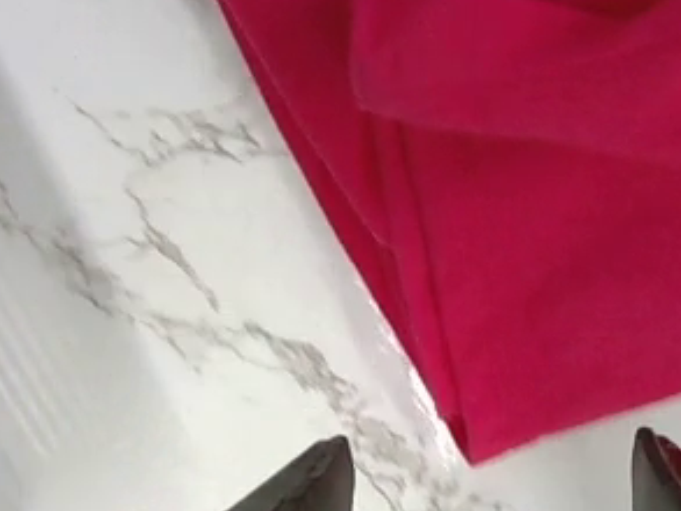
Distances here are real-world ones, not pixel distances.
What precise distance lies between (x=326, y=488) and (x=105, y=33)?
0.145 metres

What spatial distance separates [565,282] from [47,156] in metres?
0.133

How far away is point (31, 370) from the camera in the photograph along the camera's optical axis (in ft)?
0.858

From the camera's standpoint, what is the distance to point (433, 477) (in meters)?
0.264

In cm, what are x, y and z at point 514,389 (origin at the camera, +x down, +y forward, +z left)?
(3.7, 24.7, -4.8)

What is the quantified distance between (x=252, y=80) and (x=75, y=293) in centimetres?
7.4

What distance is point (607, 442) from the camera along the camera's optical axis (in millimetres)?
256

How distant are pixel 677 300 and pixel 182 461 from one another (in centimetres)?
14.7

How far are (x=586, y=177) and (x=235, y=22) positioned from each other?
0.302 ft

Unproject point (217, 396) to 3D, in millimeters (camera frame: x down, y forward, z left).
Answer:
(39, 260, 33)

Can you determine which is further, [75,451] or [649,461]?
[75,451]

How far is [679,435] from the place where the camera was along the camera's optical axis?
25.4cm

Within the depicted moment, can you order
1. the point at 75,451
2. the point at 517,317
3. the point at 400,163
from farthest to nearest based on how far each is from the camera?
the point at 75,451 > the point at 517,317 > the point at 400,163

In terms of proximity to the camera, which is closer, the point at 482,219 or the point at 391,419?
the point at 482,219

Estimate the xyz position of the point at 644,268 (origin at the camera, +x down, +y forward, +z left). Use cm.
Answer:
(0.3, 23.3, -8.0)

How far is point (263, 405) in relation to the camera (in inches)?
10.24

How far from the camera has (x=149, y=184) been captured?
241 mm

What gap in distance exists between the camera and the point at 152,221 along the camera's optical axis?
0.803ft

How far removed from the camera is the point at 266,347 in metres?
0.254

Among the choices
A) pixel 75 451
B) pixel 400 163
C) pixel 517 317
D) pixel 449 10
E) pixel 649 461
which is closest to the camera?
pixel 649 461

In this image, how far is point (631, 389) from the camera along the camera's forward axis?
24.6 centimetres

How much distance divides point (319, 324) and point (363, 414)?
0.099 ft

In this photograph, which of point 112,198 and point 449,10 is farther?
point 112,198
